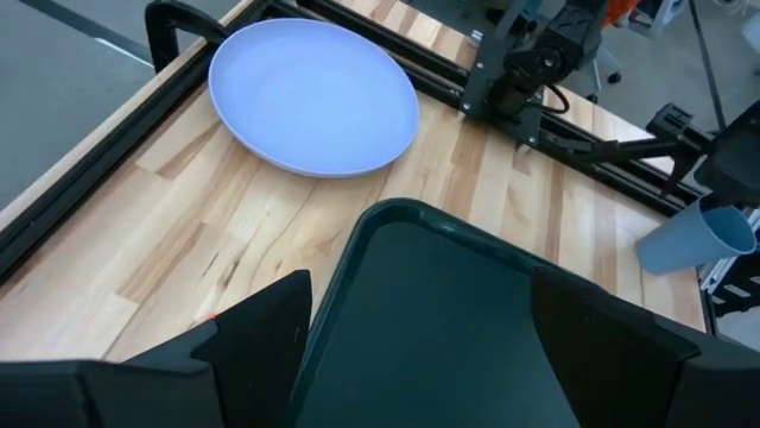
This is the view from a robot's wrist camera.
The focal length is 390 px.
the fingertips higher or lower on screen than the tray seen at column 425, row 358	Higher
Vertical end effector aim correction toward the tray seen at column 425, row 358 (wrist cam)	Down
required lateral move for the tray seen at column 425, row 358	Right
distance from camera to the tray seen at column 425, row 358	37.6 cm
